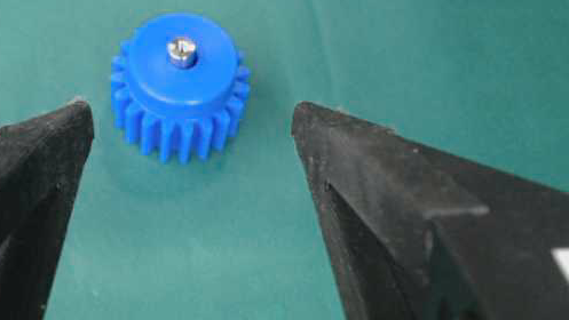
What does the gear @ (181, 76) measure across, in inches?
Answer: Approximately 2.5 in
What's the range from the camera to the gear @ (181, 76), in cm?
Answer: Approximately 32.6 cm
